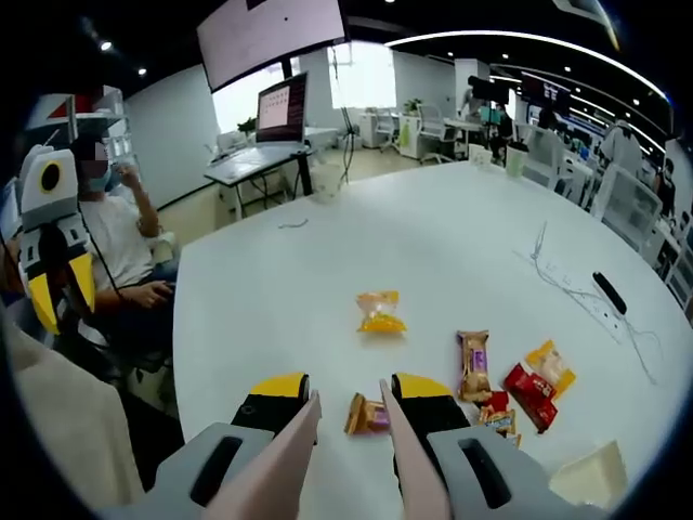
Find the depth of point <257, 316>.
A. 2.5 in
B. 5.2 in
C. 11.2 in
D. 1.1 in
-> C
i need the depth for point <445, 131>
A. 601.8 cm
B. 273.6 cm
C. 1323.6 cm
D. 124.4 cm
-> B
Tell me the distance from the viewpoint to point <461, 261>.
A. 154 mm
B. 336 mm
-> B
